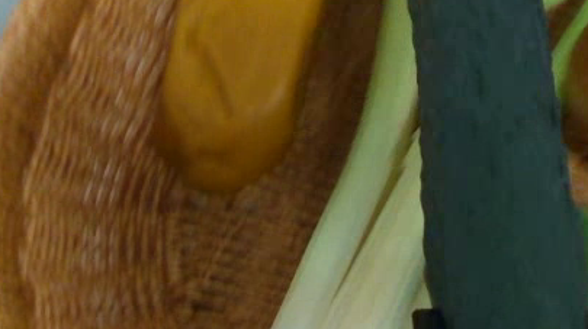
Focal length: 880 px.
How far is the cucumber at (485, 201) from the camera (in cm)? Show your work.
Physical size ≈ 3.0 cm
Edges: (425, 208), (569, 192)
Apparent size = sqrt((569 - 425)^2 + (208 - 192)^2) = 145 px
Depth = focal length * physical size / apparent size = 880 * 3.0 / 145 = 18.2 cm
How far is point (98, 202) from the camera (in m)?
0.323
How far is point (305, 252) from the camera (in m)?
0.313
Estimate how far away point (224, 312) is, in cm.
33.8
